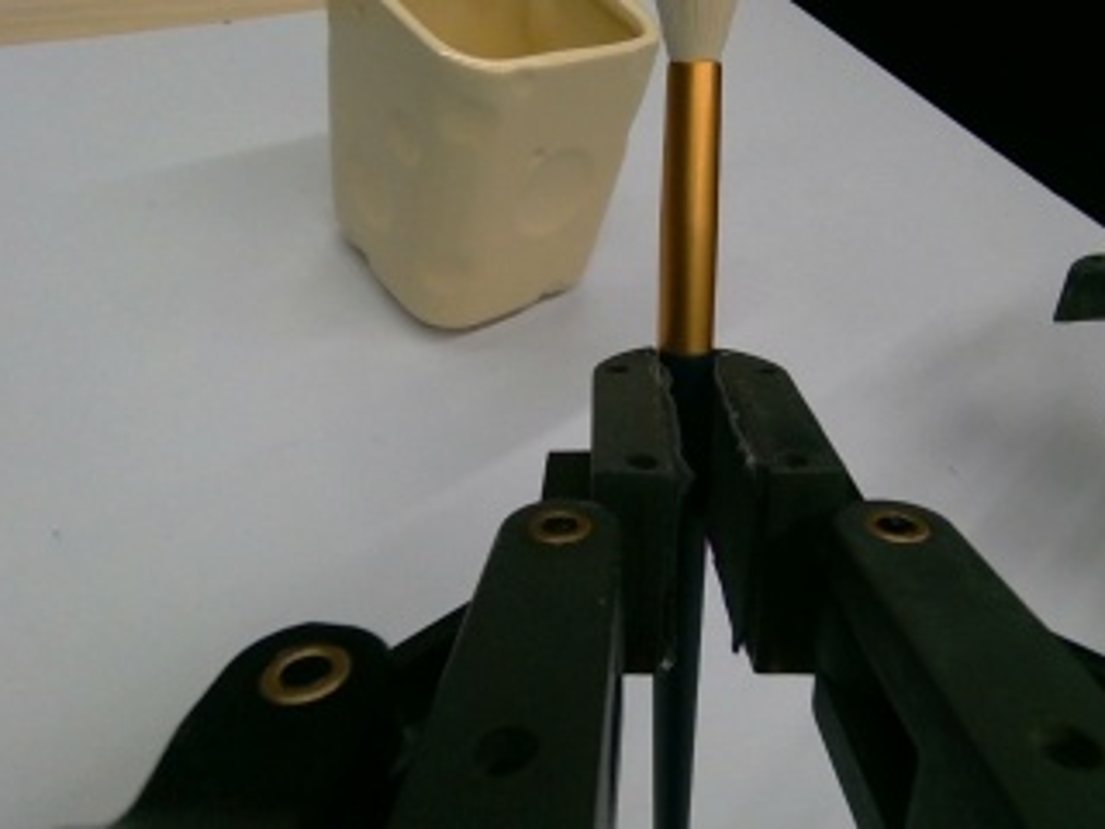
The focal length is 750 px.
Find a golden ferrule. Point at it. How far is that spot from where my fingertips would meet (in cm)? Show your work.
Where the fingertips would meet: pixel (702, 428), depth: about 11.2 cm
Golden ferrule: pixel (692, 77), depth: about 9.8 cm
Forward = object depth - fingertip depth = 9.8 - 11.2 = -1.4 cm
Right of the fingertips: about -0.2 cm
Down from the fingertips: about -4.6 cm
Straight-line distance = sqrt(forward^2 + right^2 + down^2) = sqrt((-1.4)^2 + (-0.2)^2 + (-4.6)^2) = 4.8 cm
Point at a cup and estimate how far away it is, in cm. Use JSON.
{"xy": [485, 88], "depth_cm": 19.9}
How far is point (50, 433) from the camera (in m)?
0.22
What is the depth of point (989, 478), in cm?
31.5
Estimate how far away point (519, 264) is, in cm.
26.4
